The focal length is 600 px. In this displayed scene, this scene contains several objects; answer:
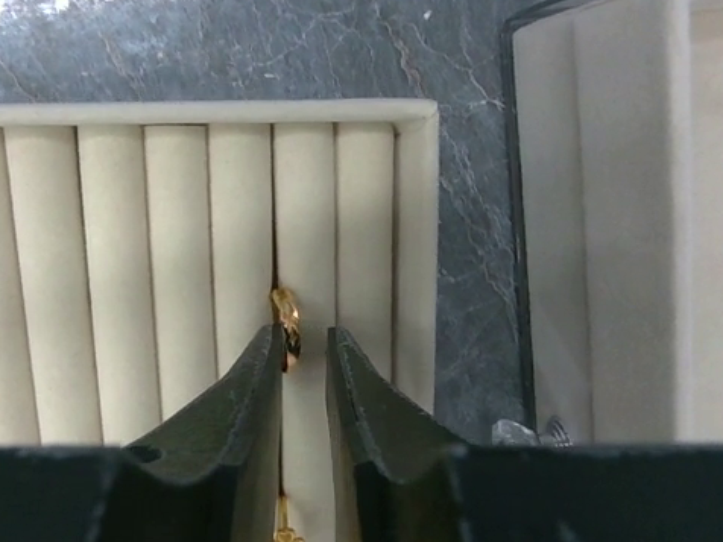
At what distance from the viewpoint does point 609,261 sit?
13.2 cm

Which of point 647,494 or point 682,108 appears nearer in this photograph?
point 647,494

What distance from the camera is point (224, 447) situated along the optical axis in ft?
0.252

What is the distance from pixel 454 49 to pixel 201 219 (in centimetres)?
8.3

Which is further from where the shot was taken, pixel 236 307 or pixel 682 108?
pixel 236 307

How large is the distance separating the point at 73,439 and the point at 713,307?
160mm

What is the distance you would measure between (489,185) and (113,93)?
105 millimetres

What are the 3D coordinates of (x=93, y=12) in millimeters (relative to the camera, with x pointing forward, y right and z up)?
(138, -65, 63)

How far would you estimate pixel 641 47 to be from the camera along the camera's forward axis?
11.0 centimetres

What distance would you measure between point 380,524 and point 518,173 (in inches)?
5.48

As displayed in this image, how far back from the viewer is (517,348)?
18.7cm

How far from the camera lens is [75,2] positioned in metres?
0.136

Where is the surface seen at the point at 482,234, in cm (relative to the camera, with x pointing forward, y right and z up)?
(17.6, 3.5, 1.1)

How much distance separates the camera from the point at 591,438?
154mm

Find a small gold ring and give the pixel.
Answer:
[286, 316]

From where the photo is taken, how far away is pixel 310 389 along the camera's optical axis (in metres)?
0.156

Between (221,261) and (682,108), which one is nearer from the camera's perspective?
(682,108)

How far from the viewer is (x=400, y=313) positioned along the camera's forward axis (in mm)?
160
